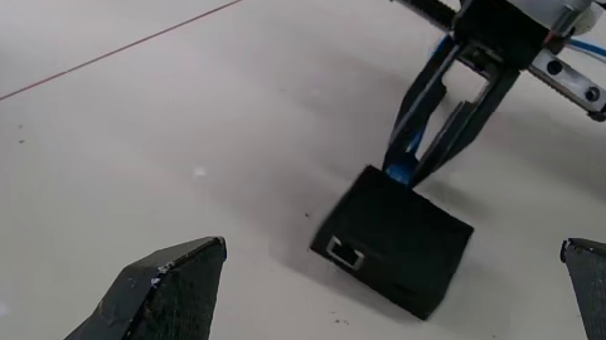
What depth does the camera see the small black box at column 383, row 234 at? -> ~20.3 cm.
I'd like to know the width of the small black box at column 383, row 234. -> ~5.5 cm.
